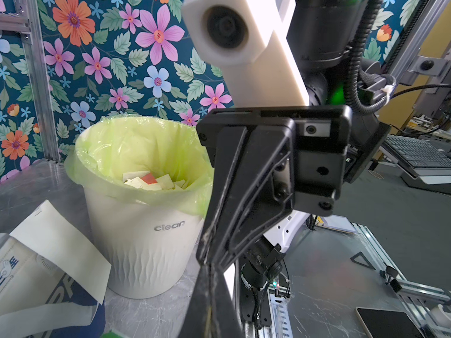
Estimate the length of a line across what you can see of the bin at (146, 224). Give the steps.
Actual size ≈ 36.3 cm
Edges: (119, 116), (179, 278)
Apparent size = √((179 - 119)² + (278 - 116)²) = 173 px
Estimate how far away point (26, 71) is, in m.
0.605
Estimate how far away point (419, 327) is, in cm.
53.6
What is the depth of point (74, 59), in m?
0.609
